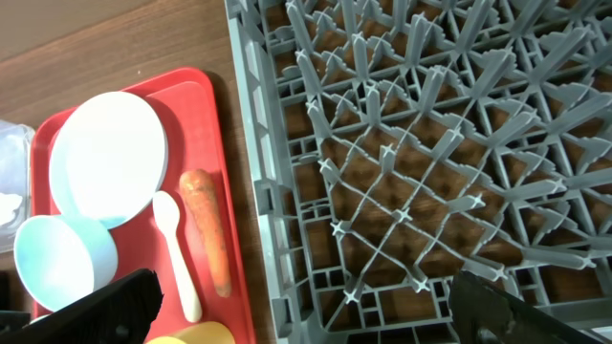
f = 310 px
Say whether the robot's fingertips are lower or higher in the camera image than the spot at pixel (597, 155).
lower

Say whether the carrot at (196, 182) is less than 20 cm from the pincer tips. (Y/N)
N

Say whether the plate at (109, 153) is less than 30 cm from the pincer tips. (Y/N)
N

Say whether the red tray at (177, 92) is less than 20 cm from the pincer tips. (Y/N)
N

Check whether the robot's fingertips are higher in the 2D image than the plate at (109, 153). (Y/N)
N

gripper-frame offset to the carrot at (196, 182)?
left by 11.9 cm; down by 8.3 cm; forward by 23.5 cm

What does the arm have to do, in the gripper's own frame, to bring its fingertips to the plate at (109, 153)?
left by 26.7 cm; down by 8.1 cm; forward by 32.0 cm

